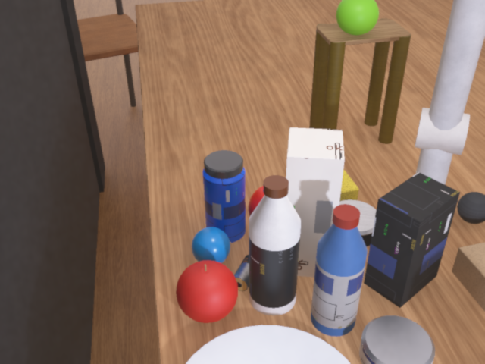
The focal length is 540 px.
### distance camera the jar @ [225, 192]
76.8 cm

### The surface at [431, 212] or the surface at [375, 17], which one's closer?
The surface at [431, 212]

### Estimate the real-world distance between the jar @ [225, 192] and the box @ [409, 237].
25.9 cm

